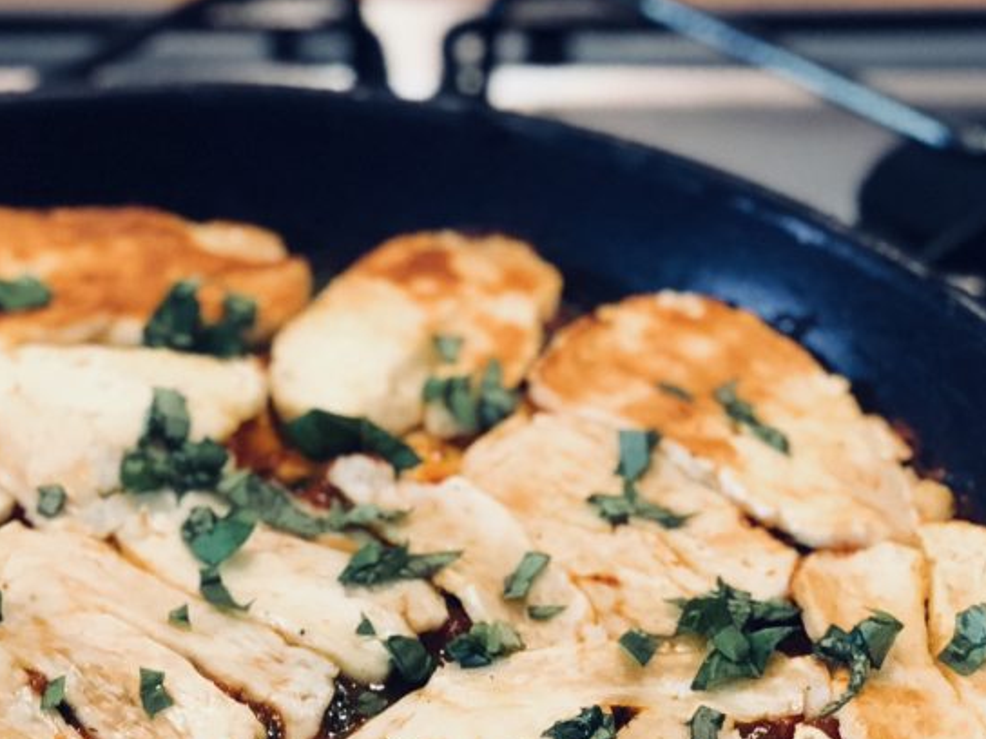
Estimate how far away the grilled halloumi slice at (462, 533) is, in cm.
42.2
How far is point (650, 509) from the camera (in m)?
0.43
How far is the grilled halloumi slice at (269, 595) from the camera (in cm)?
41.4
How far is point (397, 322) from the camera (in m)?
0.46
